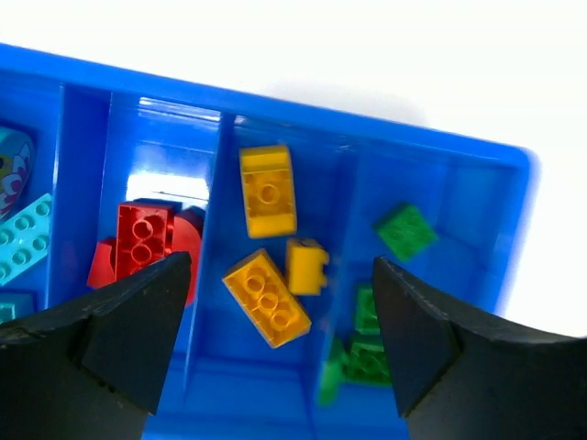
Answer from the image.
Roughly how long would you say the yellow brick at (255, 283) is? 6 centimeters.
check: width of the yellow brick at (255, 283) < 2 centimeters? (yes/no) No.
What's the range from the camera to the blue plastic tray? 24 centimeters.
